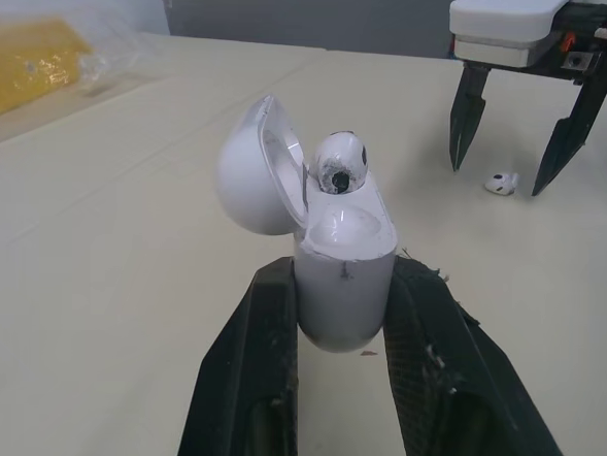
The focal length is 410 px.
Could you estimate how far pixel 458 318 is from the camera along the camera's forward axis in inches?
2.70

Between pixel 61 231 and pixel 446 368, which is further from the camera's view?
pixel 61 231

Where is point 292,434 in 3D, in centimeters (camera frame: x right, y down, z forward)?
(-0.2, 3.2, 6.1)

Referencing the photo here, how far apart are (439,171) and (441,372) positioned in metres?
0.26

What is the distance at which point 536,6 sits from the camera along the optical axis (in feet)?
0.57

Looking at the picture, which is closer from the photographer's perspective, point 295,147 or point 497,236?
point 295,147

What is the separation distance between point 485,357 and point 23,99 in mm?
563

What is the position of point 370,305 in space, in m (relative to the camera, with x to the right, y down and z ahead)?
(0.013, 0.015, 0.079)

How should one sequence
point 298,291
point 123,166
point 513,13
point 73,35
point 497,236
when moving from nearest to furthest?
point 298,291, point 513,13, point 497,236, point 123,166, point 73,35

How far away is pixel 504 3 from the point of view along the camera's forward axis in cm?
17.9

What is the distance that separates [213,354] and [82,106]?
0.46 m

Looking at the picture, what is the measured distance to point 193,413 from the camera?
6.0cm

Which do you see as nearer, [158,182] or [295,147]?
[295,147]

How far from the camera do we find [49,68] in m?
0.49

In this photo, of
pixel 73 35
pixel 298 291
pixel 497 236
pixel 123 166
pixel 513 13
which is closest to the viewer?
pixel 298 291

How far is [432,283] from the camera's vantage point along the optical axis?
0.255ft

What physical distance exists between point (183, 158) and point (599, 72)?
28.8 centimetres

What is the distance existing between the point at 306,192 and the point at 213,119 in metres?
0.36

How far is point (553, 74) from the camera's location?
213mm

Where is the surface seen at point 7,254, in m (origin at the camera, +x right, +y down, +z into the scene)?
(-0.181, 0.016, 0.246)

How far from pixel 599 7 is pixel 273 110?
19.4 centimetres

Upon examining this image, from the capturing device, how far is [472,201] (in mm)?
272

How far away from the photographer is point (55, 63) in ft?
1.62
